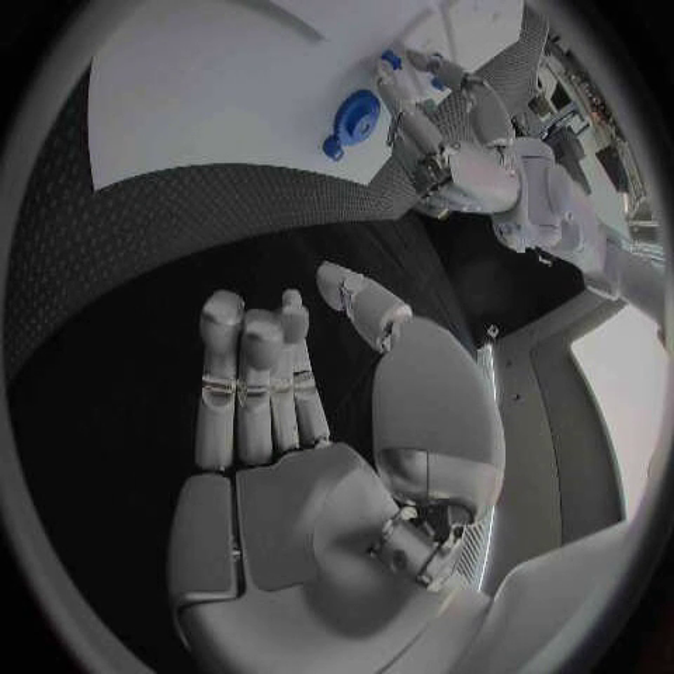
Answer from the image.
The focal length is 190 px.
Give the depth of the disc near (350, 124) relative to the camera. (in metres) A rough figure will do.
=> Roughly 0.16 m from the viewpoint.
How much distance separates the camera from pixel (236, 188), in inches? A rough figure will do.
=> The camera is 7 in from pixel (236, 188).
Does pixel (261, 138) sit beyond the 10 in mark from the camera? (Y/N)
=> N
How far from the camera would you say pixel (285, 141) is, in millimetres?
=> Roughly 150 mm.
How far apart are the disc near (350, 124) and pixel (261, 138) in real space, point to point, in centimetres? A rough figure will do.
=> I get 10 cm.
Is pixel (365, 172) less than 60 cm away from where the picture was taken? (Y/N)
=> Y
